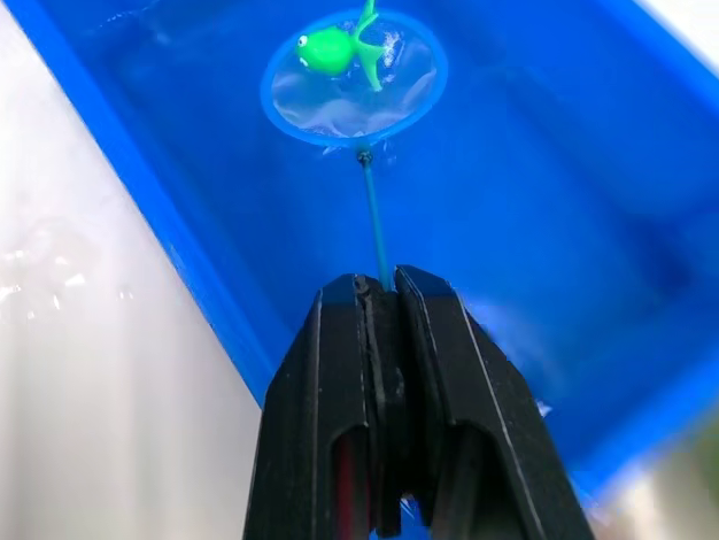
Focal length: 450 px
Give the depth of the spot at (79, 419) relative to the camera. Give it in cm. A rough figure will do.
18 cm
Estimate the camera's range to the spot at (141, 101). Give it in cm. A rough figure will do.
22 cm
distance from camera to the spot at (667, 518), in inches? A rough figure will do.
6 in
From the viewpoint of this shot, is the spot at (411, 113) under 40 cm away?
yes
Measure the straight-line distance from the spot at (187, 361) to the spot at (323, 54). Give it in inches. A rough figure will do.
5 in
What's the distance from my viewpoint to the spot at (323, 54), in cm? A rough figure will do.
16 cm
